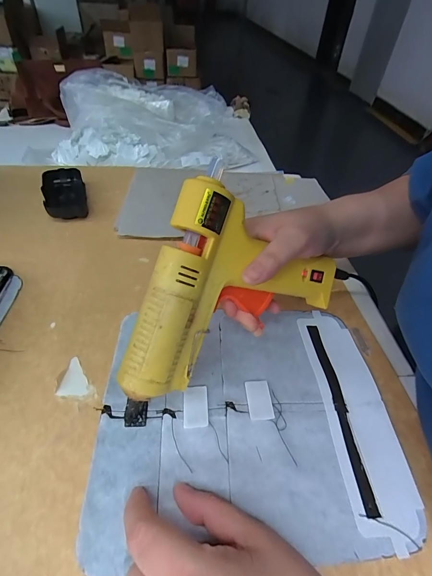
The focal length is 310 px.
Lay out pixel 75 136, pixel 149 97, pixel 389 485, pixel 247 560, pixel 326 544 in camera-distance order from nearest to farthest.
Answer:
1. pixel 247 560
2. pixel 326 544
3. pixel 389 485
4. pixel 75 136
5. pixel 149 97

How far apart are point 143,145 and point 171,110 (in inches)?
6.99

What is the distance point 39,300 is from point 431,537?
0.38 metres

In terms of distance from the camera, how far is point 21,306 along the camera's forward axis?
312mm

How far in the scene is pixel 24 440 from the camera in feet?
0.73

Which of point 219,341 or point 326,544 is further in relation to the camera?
point 219,341

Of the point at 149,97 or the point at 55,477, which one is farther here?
the point at 149,97

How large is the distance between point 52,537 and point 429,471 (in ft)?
0.85

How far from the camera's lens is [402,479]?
0.22 m

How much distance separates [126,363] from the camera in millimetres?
220

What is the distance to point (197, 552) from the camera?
0.14 m

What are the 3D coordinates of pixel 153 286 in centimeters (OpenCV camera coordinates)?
(-4.4, -0.1, 21.8)

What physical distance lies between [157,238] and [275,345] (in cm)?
20.3

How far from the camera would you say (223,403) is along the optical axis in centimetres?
24.4

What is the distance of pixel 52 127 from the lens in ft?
2.77

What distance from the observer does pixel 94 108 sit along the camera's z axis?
0.63 meters

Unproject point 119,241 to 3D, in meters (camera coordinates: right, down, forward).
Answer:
(-0.124, -0.059, 0.394)

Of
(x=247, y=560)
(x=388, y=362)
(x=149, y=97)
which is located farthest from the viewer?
(x=149, y=97)

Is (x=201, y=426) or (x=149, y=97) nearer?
(x=201, y=426)

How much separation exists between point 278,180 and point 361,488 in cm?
45.3

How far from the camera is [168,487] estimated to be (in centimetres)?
20.7

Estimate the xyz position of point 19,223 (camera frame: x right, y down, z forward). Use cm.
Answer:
(-25.3, -8.3, 39.7)

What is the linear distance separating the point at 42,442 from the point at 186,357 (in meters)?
0.12
